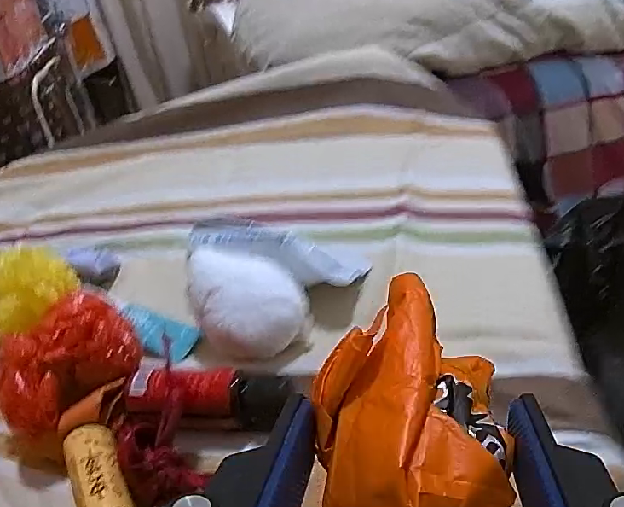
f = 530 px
- How far away from the viewer does the red tube seen at <192, 390> sit? A rough figure will do.
- Roughly 19cm from the viewpoint.
- For the log: distance between the crumpled orange plastic bag seen at <405, 454> and pixel <257, 465>? A rough figure will do.
- I'd say 3cm.
- The crumpled orange plastic bag seen at <405, 454> is how far from the camera? A rough figure will do.
- Looks like 9cm.
